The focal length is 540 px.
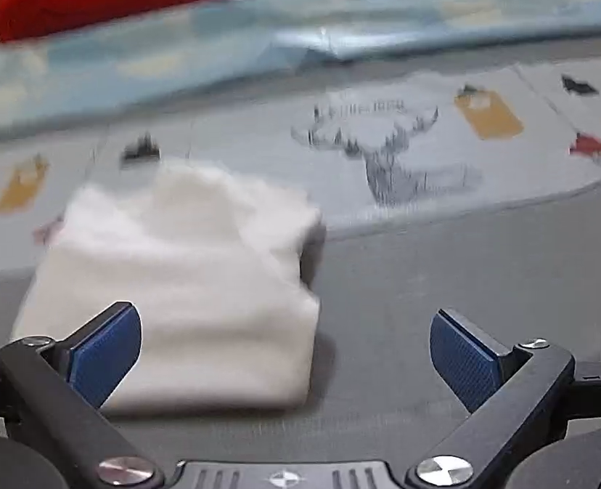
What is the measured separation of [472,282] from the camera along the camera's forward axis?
0.44 metres

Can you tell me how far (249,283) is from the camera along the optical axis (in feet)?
1.32

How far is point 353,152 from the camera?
0.62 metres

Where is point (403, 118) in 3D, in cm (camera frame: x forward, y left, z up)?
(66.9, -13.1, 15.8)

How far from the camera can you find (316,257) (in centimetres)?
49.1

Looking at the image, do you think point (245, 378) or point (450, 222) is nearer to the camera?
point (245, 378)

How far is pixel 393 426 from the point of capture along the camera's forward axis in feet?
1.15

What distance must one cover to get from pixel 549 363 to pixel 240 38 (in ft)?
2.93

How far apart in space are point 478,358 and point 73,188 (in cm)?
63.2

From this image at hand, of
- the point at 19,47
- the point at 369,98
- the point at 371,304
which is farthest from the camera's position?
the point at 19,47

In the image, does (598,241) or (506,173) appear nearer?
(598,241)

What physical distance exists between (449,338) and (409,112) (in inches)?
23.36

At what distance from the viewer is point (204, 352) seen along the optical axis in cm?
37.6

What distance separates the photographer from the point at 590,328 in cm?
37.9

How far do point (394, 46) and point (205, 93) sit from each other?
310mm

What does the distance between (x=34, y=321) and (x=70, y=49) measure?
0.71 metres

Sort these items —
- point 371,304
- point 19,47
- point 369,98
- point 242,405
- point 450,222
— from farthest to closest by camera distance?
point 19,47
point 369,98
point 450,222
point 371,304
point 242,405

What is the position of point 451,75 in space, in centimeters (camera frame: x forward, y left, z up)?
(75.2, -22.3, 24.5)

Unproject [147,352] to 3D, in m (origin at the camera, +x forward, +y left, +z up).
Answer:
(0.384, 0.111, -0.080)

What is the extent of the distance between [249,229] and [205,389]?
5.85 inches

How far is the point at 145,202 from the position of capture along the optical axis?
1.761 ft

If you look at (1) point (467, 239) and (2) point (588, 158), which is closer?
(1) point (467, 239)

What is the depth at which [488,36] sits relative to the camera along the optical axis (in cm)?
82.5
